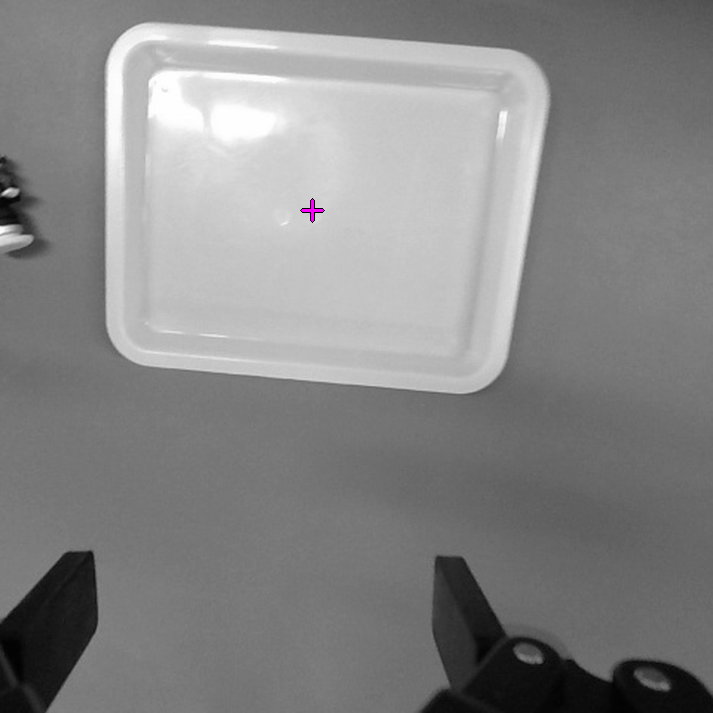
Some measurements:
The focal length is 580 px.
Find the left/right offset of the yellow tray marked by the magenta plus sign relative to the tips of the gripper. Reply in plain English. Just about 1.8 cm right.
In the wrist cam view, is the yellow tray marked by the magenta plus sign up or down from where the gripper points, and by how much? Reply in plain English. Target offset 14.6 cm up.
